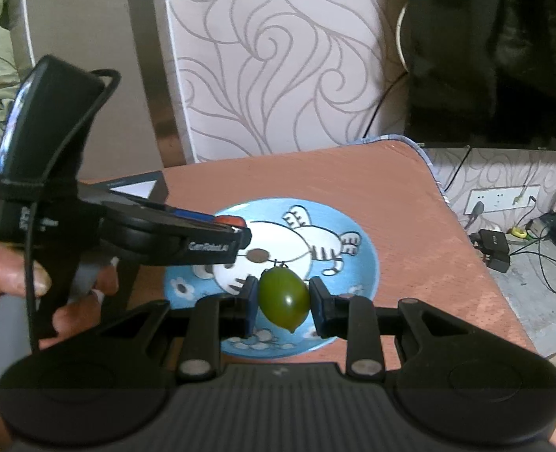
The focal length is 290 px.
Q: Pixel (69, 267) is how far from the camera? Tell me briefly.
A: Depth: 11.7 cm.
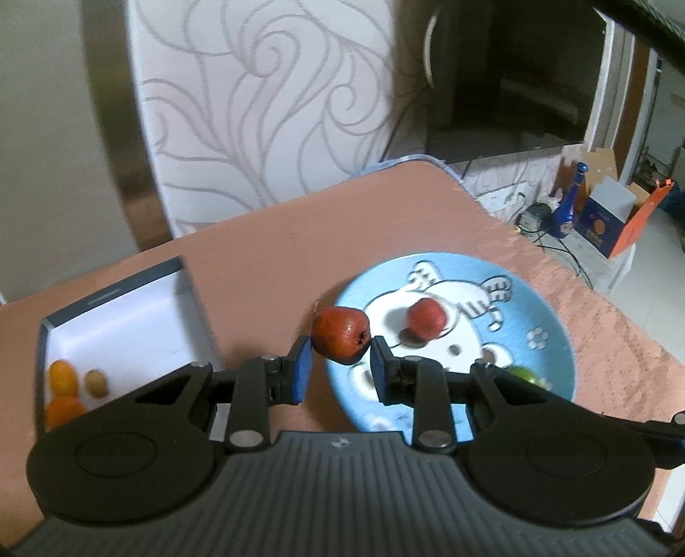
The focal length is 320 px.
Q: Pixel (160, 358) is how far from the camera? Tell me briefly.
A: Depth: 23.5 cm.
